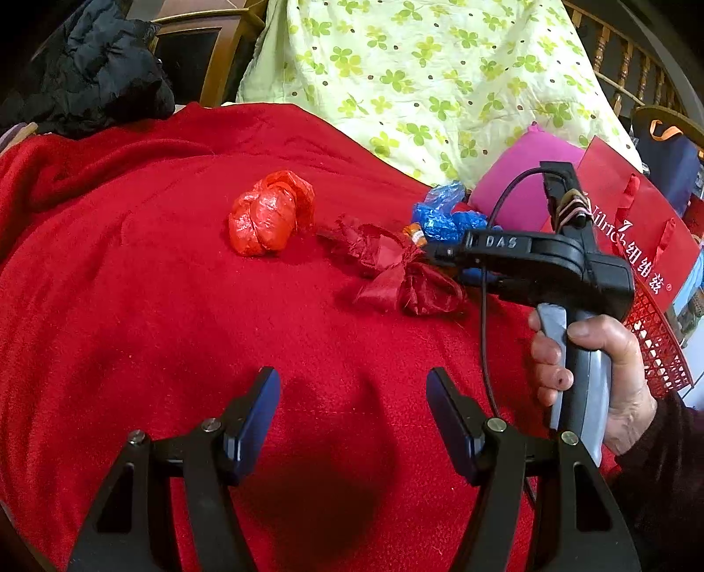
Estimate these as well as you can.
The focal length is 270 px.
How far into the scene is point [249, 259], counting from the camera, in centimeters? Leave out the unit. 19.4
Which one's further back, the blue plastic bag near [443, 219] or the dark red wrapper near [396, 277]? blue plastic bag
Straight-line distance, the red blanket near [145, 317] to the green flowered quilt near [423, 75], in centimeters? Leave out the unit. 110.2
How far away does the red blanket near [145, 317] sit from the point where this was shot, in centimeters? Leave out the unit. 12.5
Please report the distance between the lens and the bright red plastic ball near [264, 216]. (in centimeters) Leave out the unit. 18.3
